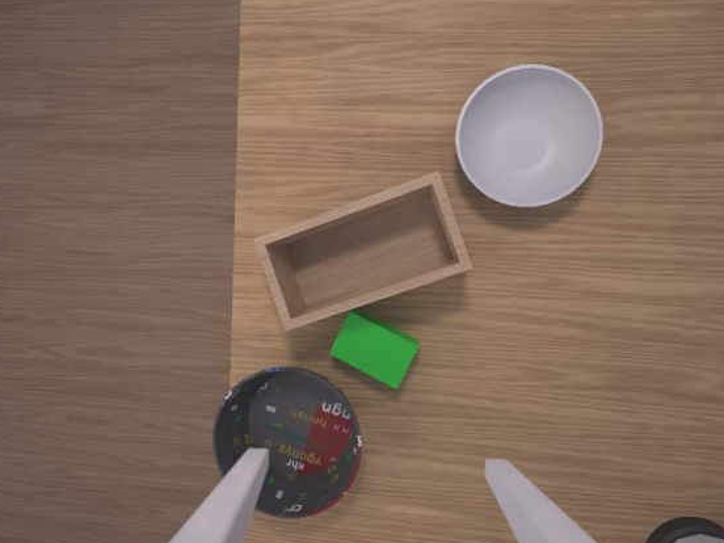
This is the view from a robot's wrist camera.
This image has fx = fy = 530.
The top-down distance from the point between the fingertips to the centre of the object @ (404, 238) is 6.9 cm.
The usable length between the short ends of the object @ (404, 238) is 15.8 cm.
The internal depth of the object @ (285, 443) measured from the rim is 5.7 cm.
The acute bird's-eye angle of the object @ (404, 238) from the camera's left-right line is 19 deg.
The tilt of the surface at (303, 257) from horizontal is 0 deg.
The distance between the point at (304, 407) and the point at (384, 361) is 10.9 cm.
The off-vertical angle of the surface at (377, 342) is 90 deg.
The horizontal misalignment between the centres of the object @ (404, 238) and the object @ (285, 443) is 19.6 cm.
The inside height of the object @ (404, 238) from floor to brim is 7.0 cm.
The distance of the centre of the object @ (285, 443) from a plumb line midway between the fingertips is 16.7 cm.
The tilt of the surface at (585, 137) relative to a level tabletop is 61 deg.
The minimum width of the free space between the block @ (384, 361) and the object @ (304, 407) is 2.1 cm.
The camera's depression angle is 83 deg.
